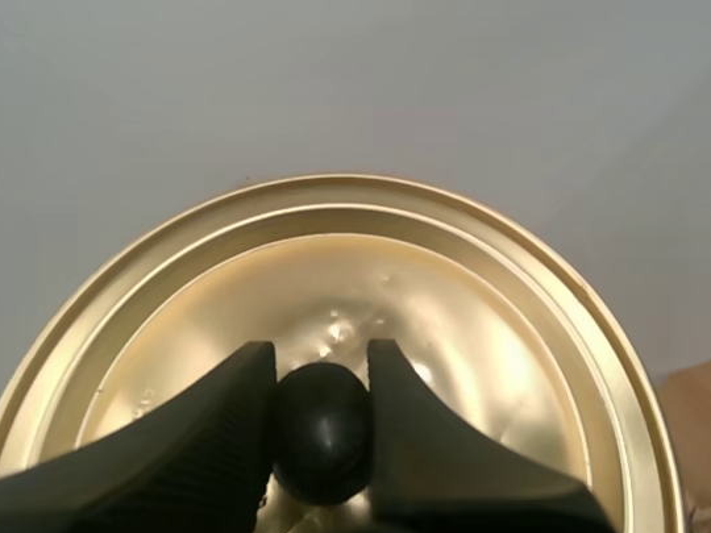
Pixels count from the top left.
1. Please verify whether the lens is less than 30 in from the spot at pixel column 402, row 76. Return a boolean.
true
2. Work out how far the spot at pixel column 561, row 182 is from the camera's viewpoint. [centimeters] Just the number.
39
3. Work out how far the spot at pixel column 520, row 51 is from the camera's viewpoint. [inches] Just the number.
13
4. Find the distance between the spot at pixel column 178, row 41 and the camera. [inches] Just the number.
11
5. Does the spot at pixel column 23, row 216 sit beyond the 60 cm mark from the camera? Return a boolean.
false
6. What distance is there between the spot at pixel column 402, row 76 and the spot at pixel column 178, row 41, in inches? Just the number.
5
